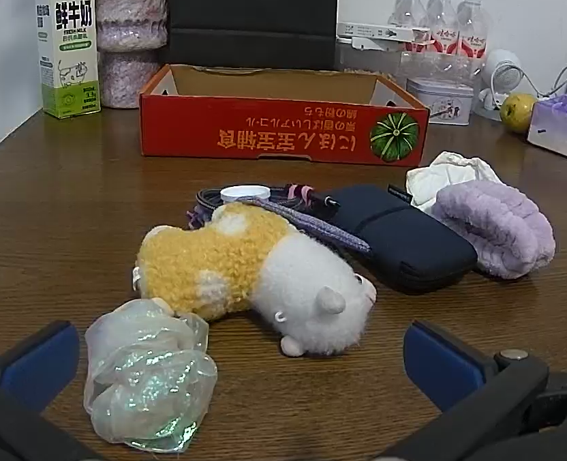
Camera-wise, the point at (474,367) or the point at (4,426), which is closer? Answer in a sentence.
I'd say the point at (4,426).

The point at (51,304) is it farther from camera than the point at (378,3)? Write 1 for yes and 0 for no.
0

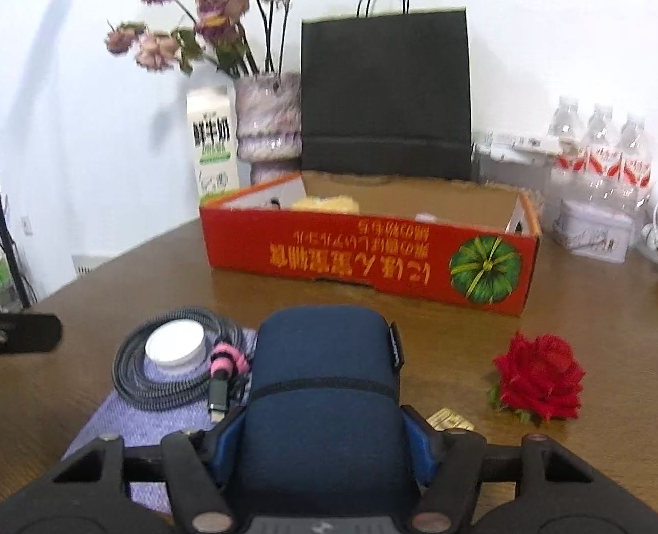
Camera-wise, the point at (539,195) or the point at (318,428), which is closer? Answer in a sentence.
I'd say the point at (318,428).

The point at (241,261) is it farther from camera than the point at (382,275)? Write 1 for yes and 0 for no.
1

